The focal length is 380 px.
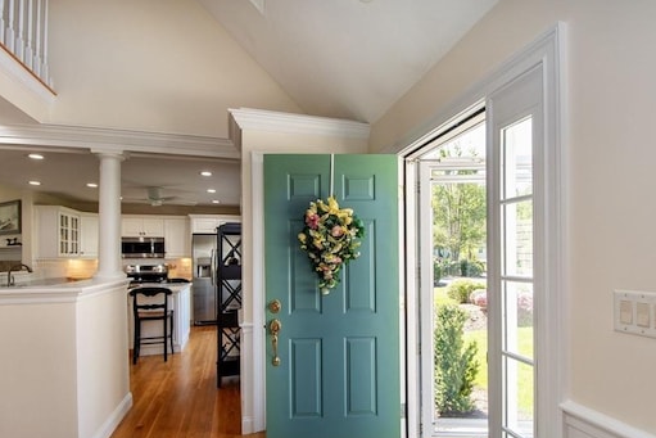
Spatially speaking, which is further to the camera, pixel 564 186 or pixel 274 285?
pixel 274 285

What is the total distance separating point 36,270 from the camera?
595 cm

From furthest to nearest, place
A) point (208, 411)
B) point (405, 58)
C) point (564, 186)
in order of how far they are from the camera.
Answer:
point (208, 411), point (405, 58), point (564, 186)

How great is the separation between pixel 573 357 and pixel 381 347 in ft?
4.81

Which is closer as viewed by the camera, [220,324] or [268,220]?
[268,220]

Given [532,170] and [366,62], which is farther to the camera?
[366,62]

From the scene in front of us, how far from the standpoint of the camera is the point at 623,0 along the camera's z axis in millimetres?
1013

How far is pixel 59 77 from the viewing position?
320cm

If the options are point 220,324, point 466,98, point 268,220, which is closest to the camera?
point 466,98

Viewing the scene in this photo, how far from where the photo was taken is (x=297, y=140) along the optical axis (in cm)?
294

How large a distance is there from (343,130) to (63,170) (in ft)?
11.4

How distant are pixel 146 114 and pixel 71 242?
4.49 meters

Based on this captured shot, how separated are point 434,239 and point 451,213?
231mm

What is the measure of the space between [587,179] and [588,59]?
1.15 feet

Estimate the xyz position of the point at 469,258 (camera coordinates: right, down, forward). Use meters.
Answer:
(1.05, 0.30, 2.77)

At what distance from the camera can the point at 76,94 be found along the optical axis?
127 inches

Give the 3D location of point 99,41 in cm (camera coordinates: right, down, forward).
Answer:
(-184, -143, 327)

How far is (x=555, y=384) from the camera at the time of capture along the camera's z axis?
1.18m

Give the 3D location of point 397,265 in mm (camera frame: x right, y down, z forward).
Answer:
(463, 308, 2501)

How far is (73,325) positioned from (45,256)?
445cm

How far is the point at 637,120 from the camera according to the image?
0.97m

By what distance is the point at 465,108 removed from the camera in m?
1.72

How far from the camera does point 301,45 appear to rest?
2.73m
